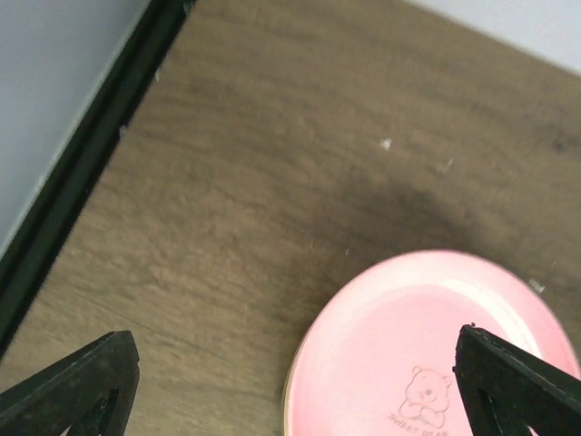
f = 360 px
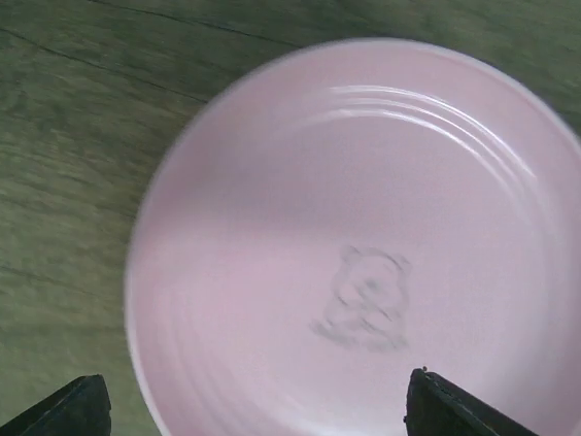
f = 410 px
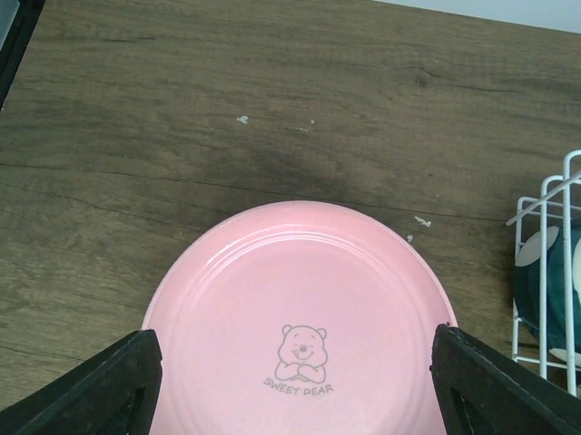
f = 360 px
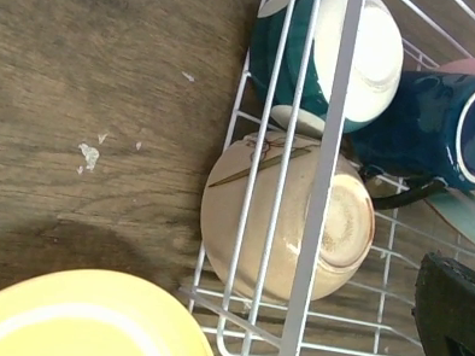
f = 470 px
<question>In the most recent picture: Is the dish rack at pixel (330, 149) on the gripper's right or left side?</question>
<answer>right</answer>
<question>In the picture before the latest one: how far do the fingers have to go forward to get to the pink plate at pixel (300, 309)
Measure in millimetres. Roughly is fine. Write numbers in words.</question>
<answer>one hundred twenty-three millimetres</answer>
